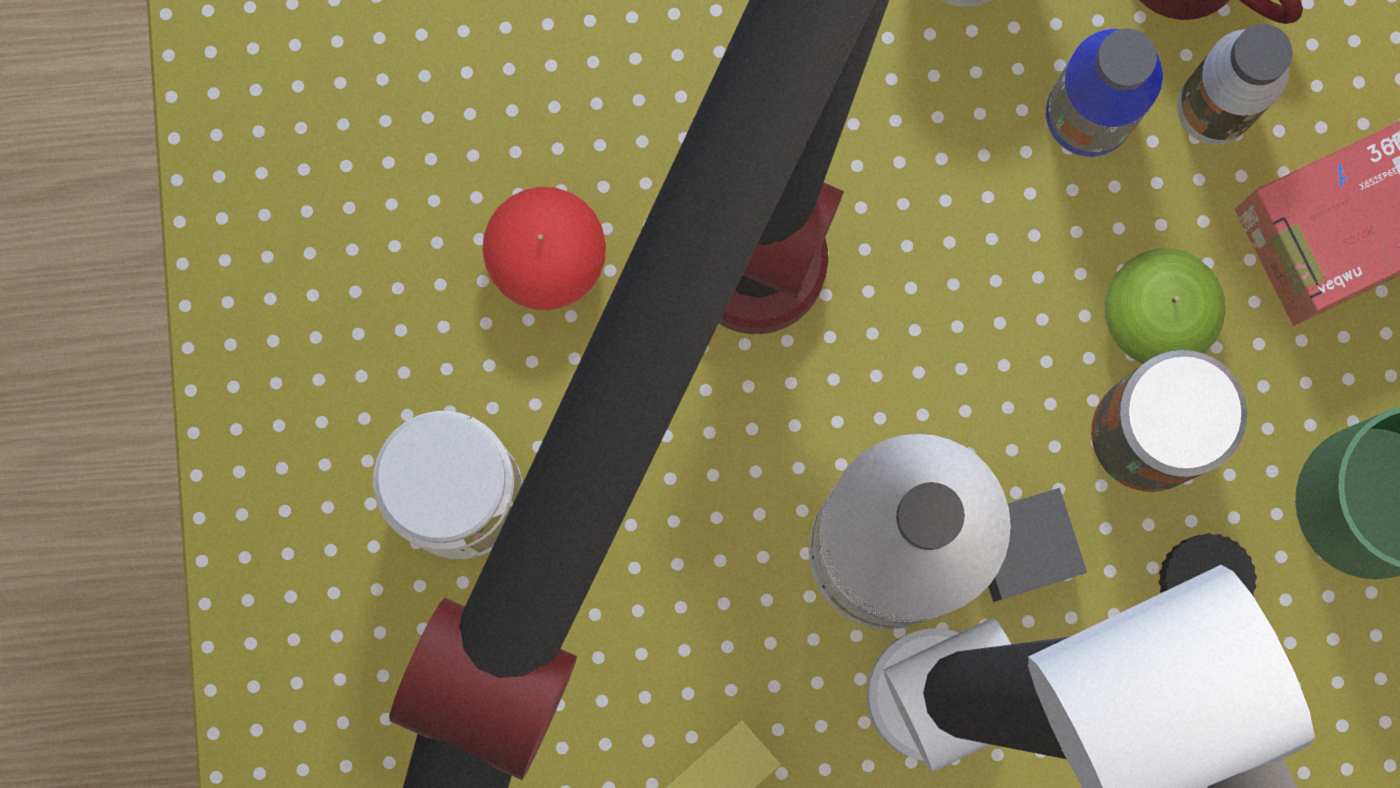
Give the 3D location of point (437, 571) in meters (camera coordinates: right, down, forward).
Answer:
(-0.146, 0.099, 1.621)

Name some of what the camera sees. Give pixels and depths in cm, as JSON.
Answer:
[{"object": "bottle", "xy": [1104, 91], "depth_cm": 152.5}, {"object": "can", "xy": [1169, 421], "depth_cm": 150.7}]

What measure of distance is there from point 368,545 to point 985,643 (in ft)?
1.283

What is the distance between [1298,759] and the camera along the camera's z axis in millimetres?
1610

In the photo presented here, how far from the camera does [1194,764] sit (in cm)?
78.2

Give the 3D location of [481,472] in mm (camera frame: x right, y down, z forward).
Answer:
(-112, 40, 1493)

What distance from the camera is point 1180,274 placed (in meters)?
1.580

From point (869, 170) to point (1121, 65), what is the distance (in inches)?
7.54

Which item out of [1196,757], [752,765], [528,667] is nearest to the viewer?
[1196,757]

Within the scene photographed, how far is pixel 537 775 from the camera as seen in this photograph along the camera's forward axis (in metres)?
1.609

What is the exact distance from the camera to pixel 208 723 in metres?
1.612

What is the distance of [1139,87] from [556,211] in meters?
0.320

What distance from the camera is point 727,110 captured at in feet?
3.874

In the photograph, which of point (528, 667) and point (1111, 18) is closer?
point (528, 667)

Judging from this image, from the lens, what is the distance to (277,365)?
5.357ft

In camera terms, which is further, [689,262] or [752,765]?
[752,765]

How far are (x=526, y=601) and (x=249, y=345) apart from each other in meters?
0.428

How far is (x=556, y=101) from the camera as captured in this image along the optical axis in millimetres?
1649
